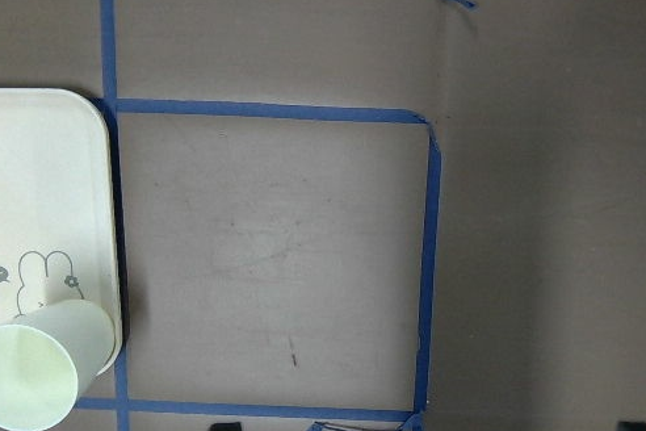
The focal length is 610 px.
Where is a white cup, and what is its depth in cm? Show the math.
Location: (30, 367)
Opposite edges: (22, 315), (62, 418)
Size in the image = sqrt((62 - 22)^2 + (418 - 315)^2) = 110 px
Real size: about 7.4 cm
Depth = focal length * real size / size in the image = 610 * 7.4 / 110 = 41.0 cm
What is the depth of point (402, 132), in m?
0.448
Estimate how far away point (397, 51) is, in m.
0.437
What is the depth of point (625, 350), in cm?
47.9
